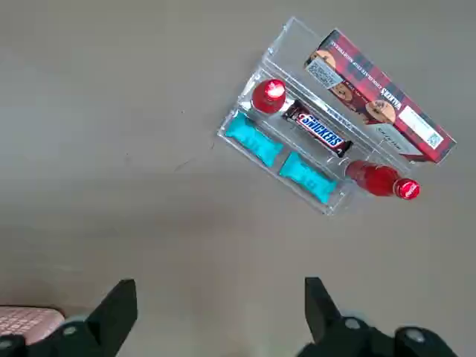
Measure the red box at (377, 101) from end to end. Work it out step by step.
Actual size: about 24.7 cm
Opposite edges: (318, 46), (440, 161)
Size in the image = sqrt((440 - 318)^2 + (161 - 46)^2) = 168 px
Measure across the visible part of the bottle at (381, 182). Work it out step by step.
Actual size: about 4.9 cm
Opposite edges: (378, 196), (386, 166)
Size in the image = sqrt((386 - 378)^2 + (196 - 166)^2) = 31 px
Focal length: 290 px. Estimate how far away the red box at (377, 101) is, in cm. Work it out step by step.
Depth = focal length * actual size / size in the image = 290 * 24.7 / 168 = 42.6 cm
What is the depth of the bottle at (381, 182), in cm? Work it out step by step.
Depth = focal length * actual size / size in the image = 290 * 4.9 / 31 = 45.8 cm
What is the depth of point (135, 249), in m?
0.678
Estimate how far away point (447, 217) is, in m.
0.665
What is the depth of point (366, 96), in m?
0.400
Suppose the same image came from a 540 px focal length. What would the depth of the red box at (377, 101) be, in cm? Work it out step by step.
Depth = focal length * actual size / size in the image = 540 * 24.7 / 168 = 79.4 cm
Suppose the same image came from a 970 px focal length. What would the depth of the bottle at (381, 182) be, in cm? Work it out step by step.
Depth = focal length * actual size / size in the image = 970 * 4.9 / 31 = 153.3 cm
